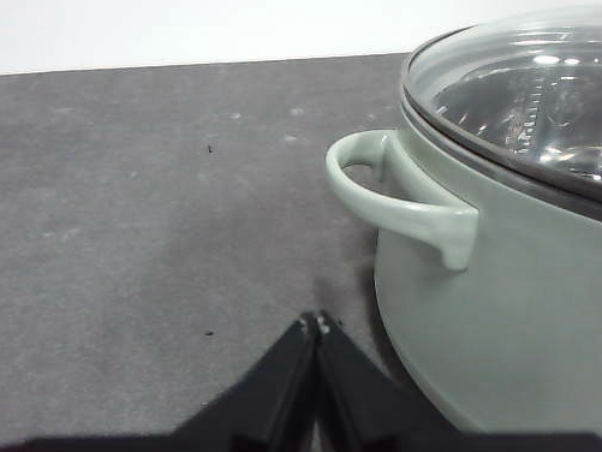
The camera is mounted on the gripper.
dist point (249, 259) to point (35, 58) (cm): 53.0
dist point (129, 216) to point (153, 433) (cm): 20.4
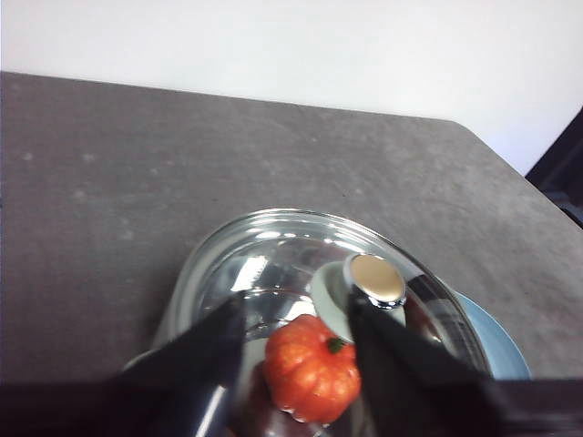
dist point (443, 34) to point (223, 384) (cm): 100.7
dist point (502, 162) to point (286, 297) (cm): 90.4
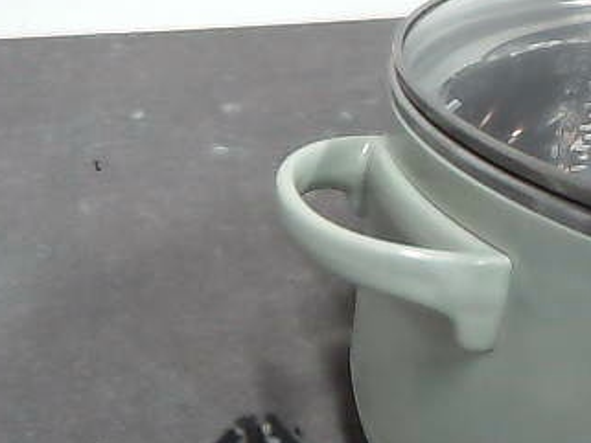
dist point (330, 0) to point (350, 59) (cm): 12.3
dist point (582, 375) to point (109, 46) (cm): 62.1
